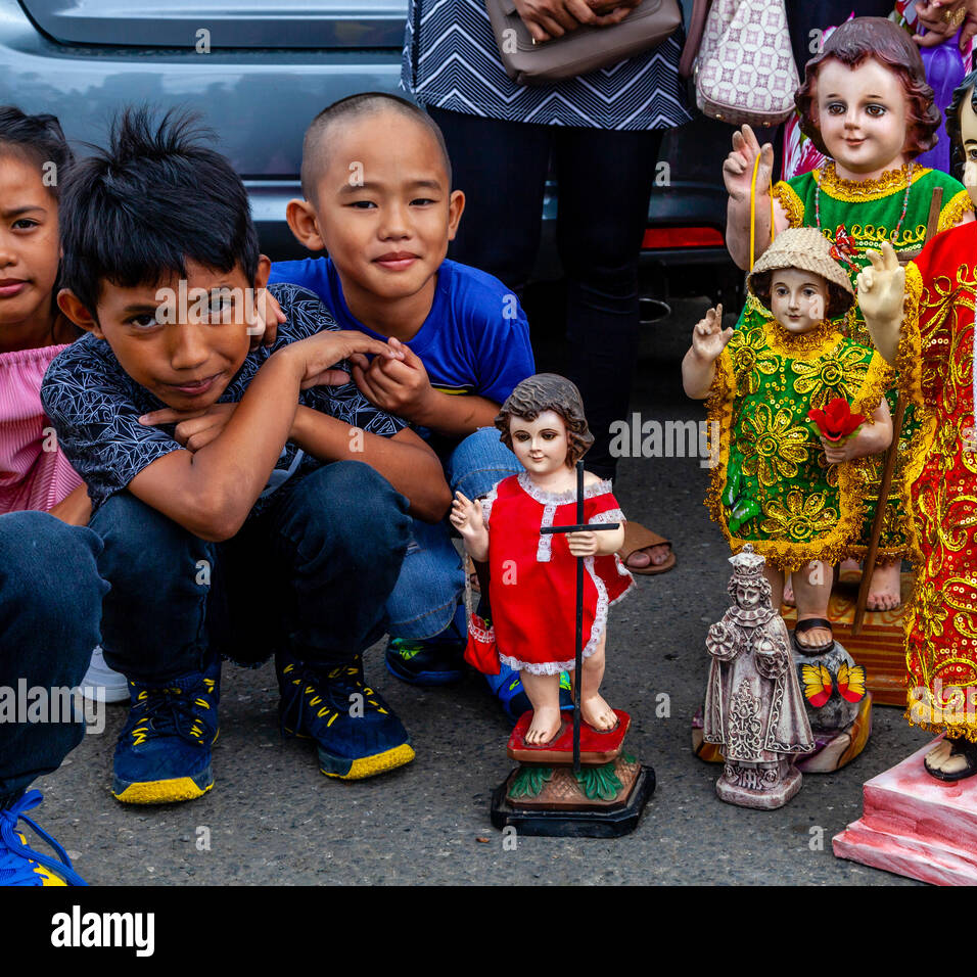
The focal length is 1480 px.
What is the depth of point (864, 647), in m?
3.033
